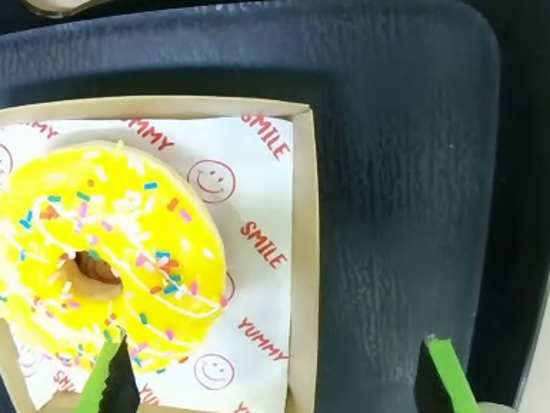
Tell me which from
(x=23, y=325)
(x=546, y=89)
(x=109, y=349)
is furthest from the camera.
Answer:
(x=23, y=325)

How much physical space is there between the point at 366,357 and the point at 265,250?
73mm

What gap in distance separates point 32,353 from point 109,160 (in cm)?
10.4

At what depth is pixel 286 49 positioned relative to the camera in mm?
174

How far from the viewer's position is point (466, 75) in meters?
0.173

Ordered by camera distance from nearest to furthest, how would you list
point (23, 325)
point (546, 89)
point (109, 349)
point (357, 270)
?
point (109, 349), point (546, 89), point (23, 325), point (357, 270)

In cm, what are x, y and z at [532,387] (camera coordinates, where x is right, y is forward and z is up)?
(13.0, 22.8, -9.1)

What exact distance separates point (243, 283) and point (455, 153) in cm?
9.4

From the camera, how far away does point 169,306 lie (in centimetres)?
17.5

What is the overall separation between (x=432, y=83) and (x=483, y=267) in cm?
7.9

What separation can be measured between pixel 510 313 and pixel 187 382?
141 mm

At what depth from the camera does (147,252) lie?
167mm

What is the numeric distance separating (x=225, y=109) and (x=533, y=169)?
111 mm

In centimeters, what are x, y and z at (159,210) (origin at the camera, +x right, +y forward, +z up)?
(-3.7, 16.4, -0.1)

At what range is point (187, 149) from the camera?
17.6 centimetres

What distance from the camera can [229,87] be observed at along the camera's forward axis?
0.593 feet

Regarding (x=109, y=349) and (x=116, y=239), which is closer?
(x=109, y=349)

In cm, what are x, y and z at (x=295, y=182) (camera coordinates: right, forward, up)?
(0.7, 18.1, 0.8)

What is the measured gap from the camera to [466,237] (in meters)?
0.196

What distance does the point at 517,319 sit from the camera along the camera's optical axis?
191 mm

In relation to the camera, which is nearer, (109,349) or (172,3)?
(109,349)

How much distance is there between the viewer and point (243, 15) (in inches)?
6.70

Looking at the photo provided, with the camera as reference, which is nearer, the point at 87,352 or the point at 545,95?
the point at 545,95
